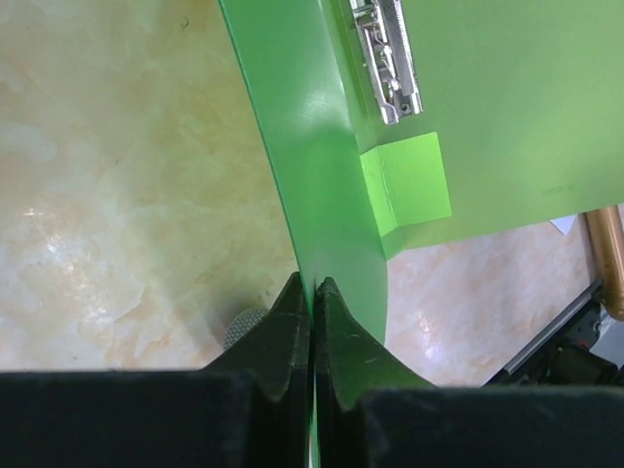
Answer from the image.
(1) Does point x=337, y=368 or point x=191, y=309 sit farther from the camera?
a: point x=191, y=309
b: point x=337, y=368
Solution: a
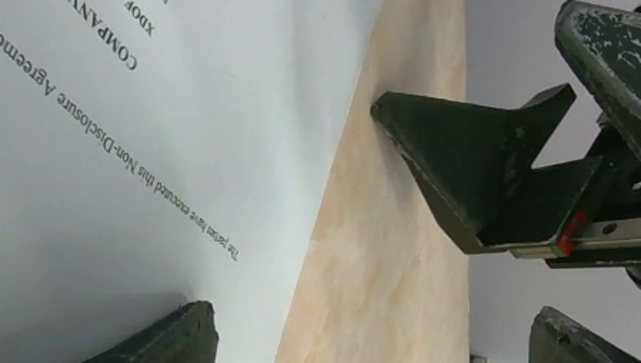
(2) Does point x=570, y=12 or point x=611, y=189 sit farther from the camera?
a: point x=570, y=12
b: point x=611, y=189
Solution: b
